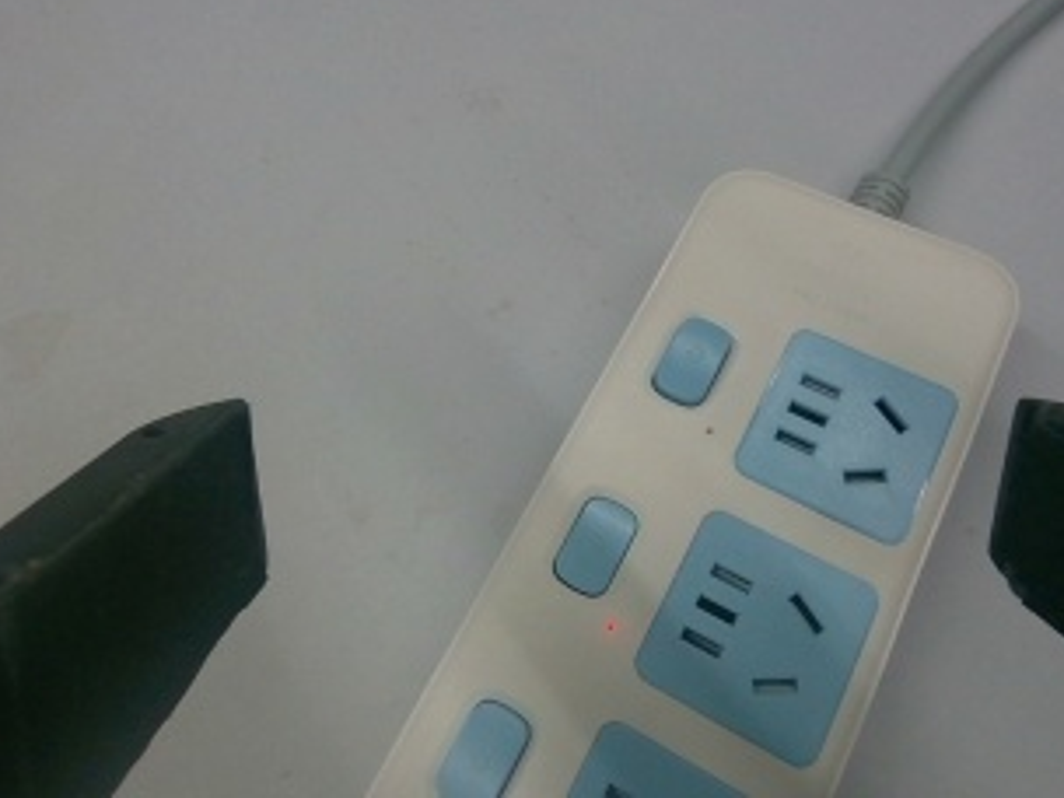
* **the small blue switch button at (603,526) est. width:** 1 centimeter
* **real length of the small blue switch button at (603,526):** 2 centimeters
* **depth of the small blue switch button at (603,526):** 14 centimeters
